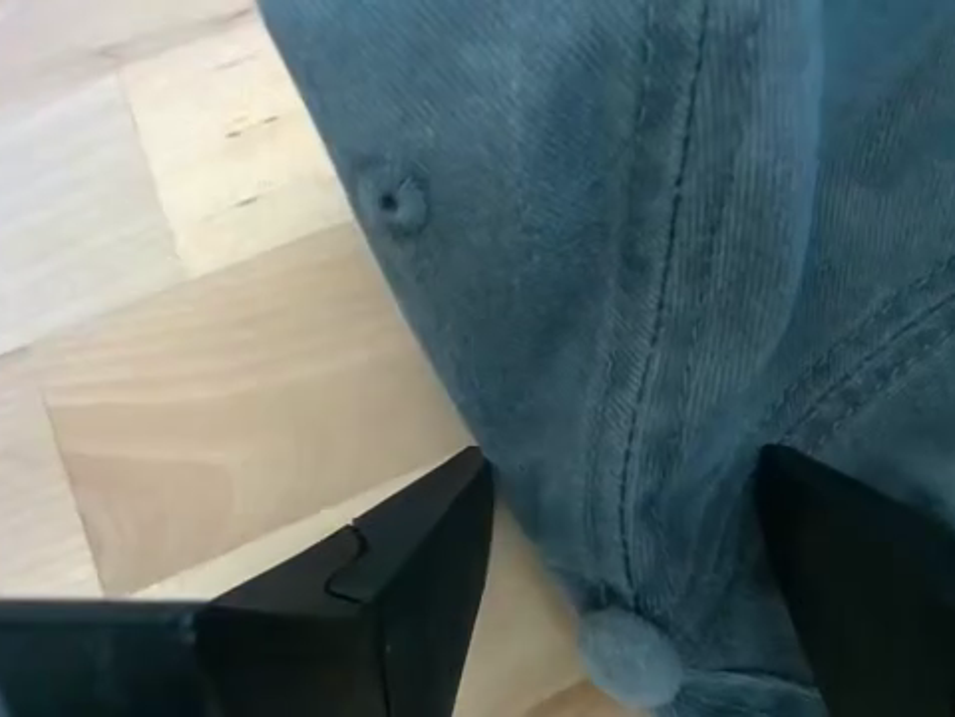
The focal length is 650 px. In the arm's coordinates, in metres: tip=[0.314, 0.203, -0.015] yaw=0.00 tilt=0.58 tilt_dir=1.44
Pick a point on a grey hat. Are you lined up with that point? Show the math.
Grey hat: pixel (757, 222)
Going straight down, the gripper lands at: (608, 477)
Offset right in the image ≈ 0.013 m
Offset up in the image ≈ 0.029 m
Image right, in the arm's axes = (cos(yaw), sin(yaw)) = (cos(0.00), sin(0.00)) = (1.000, 0.000)
Image up, in the arm's axes = (-sin(yaw), cos(yaw)) = (0.000, 1.000)
Move = offset right × image right + offset up × image up = 0.013 × (1.000, 0.000) + 0.029 × (0.000, 1.000) = (0.013, 0.029) m
New position = tip + move = (0.314, 0.203) + (0.013, 0.029) = (0.327, 0.232) m
Length of the move = √(0.013² + 0.029²) = 0.032 m
Lined up (within 0.02 m)? 0.032 ≥ 0.02, so no
